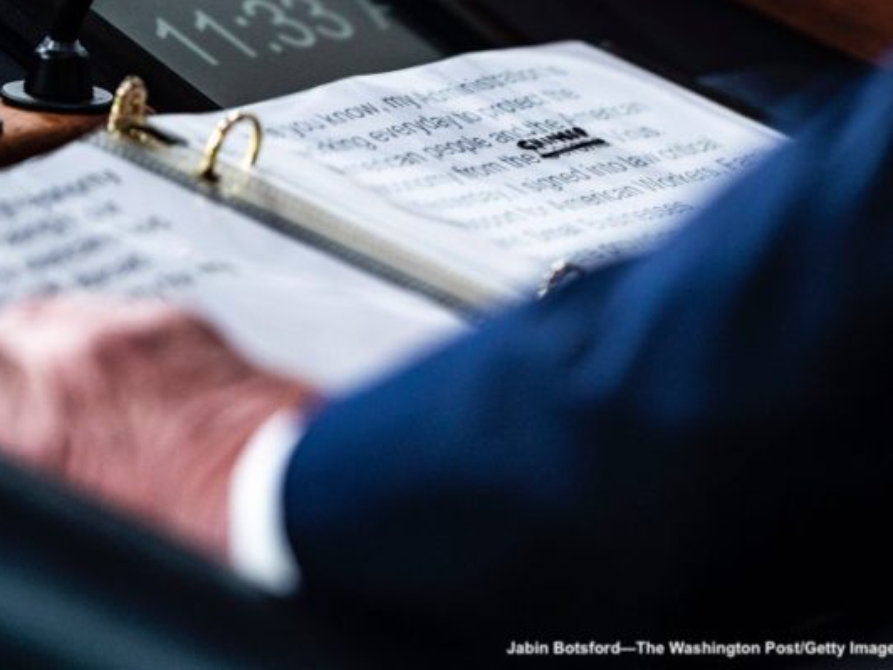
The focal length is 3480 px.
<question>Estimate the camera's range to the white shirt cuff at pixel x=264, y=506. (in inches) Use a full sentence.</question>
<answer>Measured from the camera, the white shirt cuff at pixel x=264, y=506 is 48.0 in away.</answer>
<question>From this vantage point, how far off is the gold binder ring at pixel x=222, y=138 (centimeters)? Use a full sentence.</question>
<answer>The gold binder ring at pixel x=222, y=138 lies at roughly 160.7 cm from the camera.</answer>
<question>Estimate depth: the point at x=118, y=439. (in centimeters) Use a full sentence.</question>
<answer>The distance between the lens and the point at x=118, y=439 is 128.0 cm.</answer>
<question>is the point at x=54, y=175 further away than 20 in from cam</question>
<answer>Yes</answer>
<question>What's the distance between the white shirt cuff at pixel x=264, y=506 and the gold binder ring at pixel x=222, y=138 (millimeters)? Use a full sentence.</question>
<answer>As the crow flies, the white shirt cuff at pixel x=264, y=506 to the gold binder ring at pixel x=222, y=138 is 416 mm.</answer>
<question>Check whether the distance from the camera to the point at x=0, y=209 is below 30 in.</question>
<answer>No</answer>
